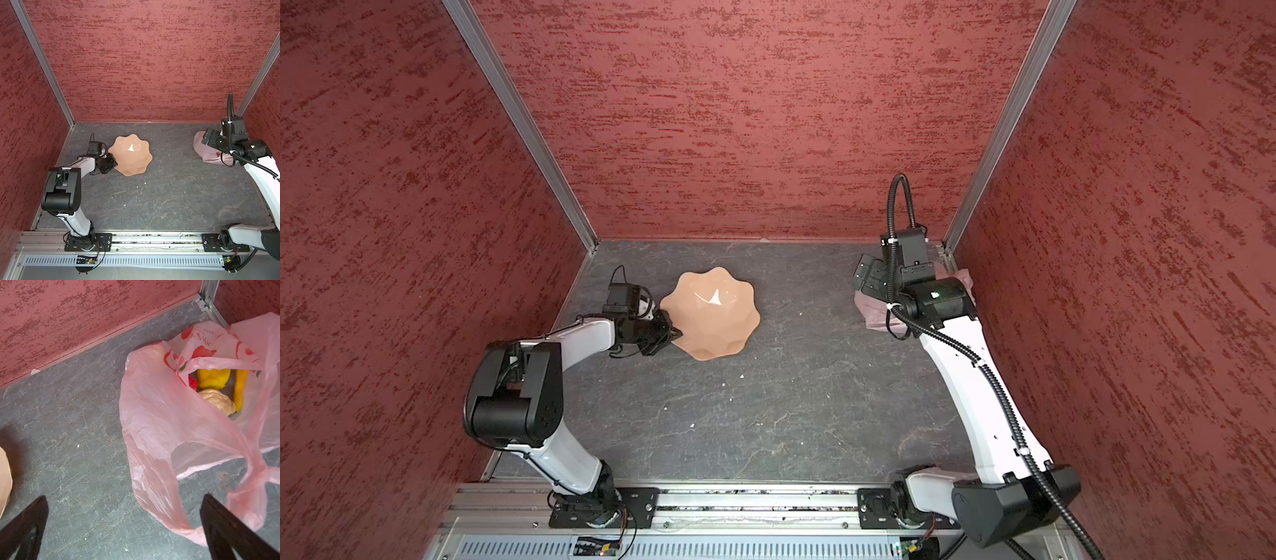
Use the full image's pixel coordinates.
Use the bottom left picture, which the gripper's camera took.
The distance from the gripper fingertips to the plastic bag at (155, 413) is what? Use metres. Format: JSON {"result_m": 0.167}
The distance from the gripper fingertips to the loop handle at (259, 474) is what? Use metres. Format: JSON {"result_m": 0.112}
